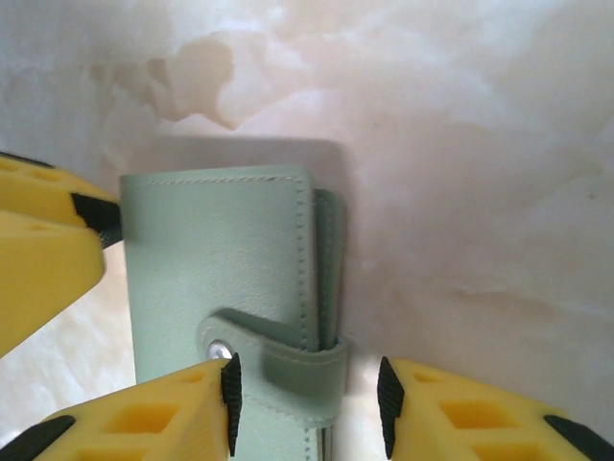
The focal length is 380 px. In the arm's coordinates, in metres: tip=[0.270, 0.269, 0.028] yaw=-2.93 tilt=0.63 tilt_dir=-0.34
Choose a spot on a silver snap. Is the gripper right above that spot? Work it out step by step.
Silver snap: at (218, 350)
Where the gripper would land: (316, 371)
Gap right in the picture ≈ -0.031 m
Gap up in the picture ≈ 0.000 m
Picture right, in the arm's axes = (cos(yaw), sin(yaw)) = (cos(-2.93), sin(-2.93)) = (-0.978, -0.210)
Picture up, in the arm's axes = (-sin(yaw), cos(yaw)) = (0.210, -0.978)
Move = gap right * picture right + gap up * picture up = -0.031 * (-0.978, -0.210) + 0.000 * (0.210, -0.978) = (0.030, 0.007) m
Goal = tip + move = (0.270, 0.269) + (0.030, 0.007) = (0.300, 0.276) m
Length of the move = sqrt(0.030^2 + 0.007^2) = 0.031 m
Lined up (within 0.02 m)? 0.031 >= 0.02, so no
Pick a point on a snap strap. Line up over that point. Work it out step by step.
Snap strap: at (293, 381)
Where the gripper would land: (316, 371)
Gap right in the picture ≈ -0.006 m
Gap up in the picture ≈ -0.004 m
Picture right, in the arm's axes = (cos(yaw), sin(yaw)) = (cos(-2.93), sin(-2.93)) = (-0.978, -0.210)
Picture up, in the arm's axes = (-sin(yaw), cos(yaw)) = (0.210, -0.978)
Move = gap right * picture right + gap up * picture up = -0.006 * (-0.978, -0.210) + (-0.004) * (0.210, -0.978) = (0.005, 0.005) m
Goal = tip + move = (0.270, 0.269) + (0.005, 0.005) = (0.275, 0.274) m
Length of the move = sqrt(0.005^2 + 0.005^2) = 0.007 m
Lined up already (within 0.02 m)? 0.007 < 0.02, so yes
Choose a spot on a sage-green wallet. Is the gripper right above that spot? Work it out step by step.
Sage-green wallet: at (235, 249)
Where the gripper would land: (316, 371)
Gap right in the picture ≈ -0.025 m
Gap up in the picture ≈ 0.029 m
Picture right, in the arm's axes = (cos(yaw), sin(yaw)) = (cos(-2.93), sin(-2.93)) = (-0.978, -0.210)
Picture up, in the arm's axes = (-sin(yaw), cos(yaw)) = (0.210, -0.978)
Move = gap right * picture right + gap up * picture up = -0.025 * (-0.978, -0.210) + 0.029 * (0.210, -0.978) = (0.031, -0.023) m
Goal = tip + move = (0.270, 0.269) + (0.031, -0.023) = (0.301, 0.246) m
Length of the move = sqrt(0.031^2 + (-0.023)^2) = 0.039 m
Lined up (within 0.02 m)? 0.039 >= 0.02, so no
